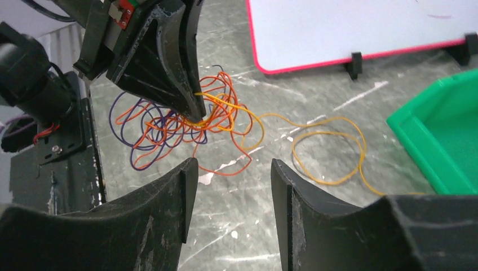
**Question:** If the gripper moves 30cm in the direction it points, is it still short of the green plastic bin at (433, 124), or not?
**Answer:** no

**Question:** Is the green plastic bin on the gripper's right or left side?
**Answer:** Right!

